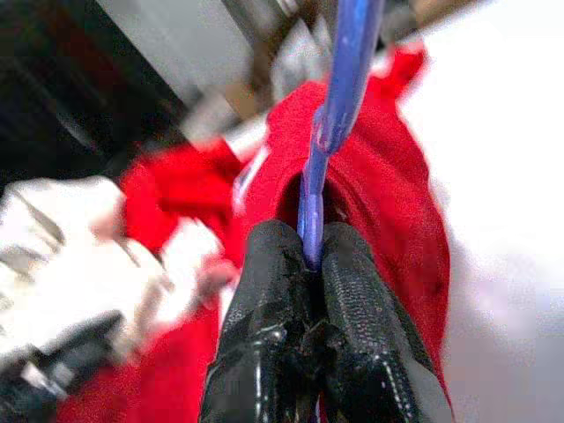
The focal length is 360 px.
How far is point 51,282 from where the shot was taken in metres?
0.40

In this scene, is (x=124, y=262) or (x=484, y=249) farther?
(x=124, y=262)

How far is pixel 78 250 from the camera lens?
0.41 metres

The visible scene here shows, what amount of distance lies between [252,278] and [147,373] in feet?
0.92

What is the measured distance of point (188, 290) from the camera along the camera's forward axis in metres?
0.39

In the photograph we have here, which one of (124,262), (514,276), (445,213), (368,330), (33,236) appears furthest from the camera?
(33,236)

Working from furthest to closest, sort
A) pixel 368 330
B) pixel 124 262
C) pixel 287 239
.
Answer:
1. pixel 124 262
2. pixel 287 239
3. pixel 368 330

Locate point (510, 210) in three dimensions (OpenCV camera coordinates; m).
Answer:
(0.172, 0.000, 0.270)

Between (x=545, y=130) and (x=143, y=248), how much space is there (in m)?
0.44

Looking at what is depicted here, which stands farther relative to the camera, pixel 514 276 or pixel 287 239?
pixel 514 276

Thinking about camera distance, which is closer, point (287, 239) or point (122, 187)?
point (287, 239)

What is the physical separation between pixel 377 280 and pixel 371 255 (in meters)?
0.01

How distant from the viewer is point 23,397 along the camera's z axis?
259 millimetres

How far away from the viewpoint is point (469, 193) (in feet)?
1.00

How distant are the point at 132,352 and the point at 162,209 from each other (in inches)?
8.00

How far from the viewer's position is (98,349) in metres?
0.28

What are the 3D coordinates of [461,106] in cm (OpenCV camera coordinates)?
(20.3, -11.8, 40.5)

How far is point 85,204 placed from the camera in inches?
19.76

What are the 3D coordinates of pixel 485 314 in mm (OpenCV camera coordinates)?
(129, 66, 227)

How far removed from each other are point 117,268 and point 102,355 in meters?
0.13

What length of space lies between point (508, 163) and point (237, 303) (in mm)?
317

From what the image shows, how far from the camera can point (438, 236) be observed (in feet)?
0.58

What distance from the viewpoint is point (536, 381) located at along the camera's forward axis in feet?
0.62
